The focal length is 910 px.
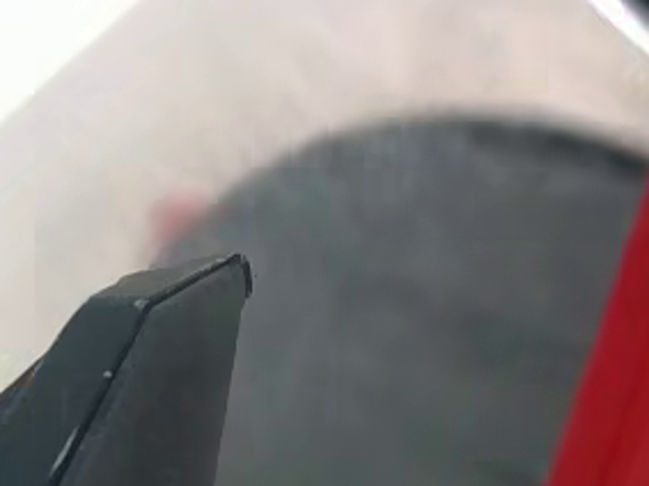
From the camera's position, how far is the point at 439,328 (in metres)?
0.26

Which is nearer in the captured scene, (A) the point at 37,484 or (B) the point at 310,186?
(A) the point at 37,484

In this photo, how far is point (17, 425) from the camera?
7.0 centimetres

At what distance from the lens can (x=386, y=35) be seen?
0.40m

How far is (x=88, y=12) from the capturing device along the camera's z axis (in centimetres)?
52.5

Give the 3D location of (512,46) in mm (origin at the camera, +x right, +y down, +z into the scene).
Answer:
(76, -79, 354)

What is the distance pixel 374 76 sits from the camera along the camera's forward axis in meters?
0.37

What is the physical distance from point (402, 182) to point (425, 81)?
0.226 feet

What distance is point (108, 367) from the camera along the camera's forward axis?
0.242ft

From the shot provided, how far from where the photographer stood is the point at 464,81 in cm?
34.8

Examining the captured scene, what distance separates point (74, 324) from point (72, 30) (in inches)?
18.25

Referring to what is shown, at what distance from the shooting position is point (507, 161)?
29.6 cm

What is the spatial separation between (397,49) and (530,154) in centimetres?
11.0

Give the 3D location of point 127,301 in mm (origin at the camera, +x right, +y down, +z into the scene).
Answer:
(-17, 5, 82)

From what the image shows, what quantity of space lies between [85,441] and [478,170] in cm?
24.2

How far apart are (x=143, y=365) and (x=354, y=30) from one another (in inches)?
13.74

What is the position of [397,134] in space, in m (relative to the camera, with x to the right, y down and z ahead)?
(0.027, -0.040, 0.327)

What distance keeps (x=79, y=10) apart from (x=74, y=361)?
491 millimetres

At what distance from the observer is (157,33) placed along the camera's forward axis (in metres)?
0.48
